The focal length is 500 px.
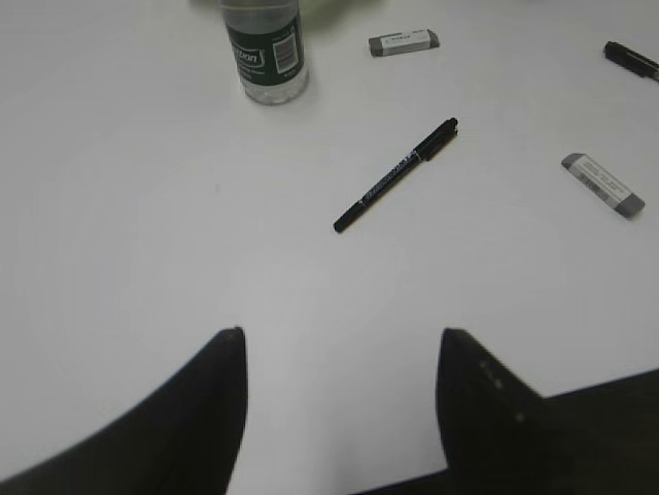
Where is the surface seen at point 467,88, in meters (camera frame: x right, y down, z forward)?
(0.119, -0.121, 0.438)

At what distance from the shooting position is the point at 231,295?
1.169 feet

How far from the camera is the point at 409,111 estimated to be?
1.408 ft

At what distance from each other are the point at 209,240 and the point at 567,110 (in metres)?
0.309

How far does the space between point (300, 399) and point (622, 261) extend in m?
0.242

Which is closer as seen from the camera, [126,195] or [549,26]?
[126,195]

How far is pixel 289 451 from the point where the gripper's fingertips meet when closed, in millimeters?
214

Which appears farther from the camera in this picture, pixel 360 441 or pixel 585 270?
pixel 585 270

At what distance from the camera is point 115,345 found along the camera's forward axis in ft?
1.124

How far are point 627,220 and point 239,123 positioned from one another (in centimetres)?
31.1

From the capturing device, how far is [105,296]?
360mm

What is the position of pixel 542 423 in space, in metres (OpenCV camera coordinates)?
(0.033, 0.030, 0.079)

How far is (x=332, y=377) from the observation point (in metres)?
0.327

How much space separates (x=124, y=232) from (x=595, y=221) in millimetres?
350

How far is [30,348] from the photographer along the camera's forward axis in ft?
1.128

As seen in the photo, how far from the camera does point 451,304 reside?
34.7 cm

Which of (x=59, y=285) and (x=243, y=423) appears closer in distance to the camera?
(x=243, y=423)

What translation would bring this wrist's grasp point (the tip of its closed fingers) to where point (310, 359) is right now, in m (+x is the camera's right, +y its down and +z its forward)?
(-0.015, 0.050, 0.213)

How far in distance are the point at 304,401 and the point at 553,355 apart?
16.3cm

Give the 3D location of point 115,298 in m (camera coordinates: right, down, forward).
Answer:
(-0.150, 0.049, 0.359)

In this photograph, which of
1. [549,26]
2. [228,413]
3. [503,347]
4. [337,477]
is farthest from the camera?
[549,26]

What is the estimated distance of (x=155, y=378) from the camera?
331 mm

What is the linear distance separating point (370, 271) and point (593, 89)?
25.5 cm

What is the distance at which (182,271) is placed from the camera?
0.367 metres

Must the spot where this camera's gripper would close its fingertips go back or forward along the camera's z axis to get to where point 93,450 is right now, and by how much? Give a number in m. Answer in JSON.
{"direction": "back", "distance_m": 0.049}

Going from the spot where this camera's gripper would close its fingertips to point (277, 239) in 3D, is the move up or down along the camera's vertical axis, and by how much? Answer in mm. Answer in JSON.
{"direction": "up", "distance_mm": 27}

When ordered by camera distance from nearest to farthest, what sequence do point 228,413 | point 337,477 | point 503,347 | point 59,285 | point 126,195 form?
point 228,413
point 337,477
point 503,347
point 59,285
point 126,195
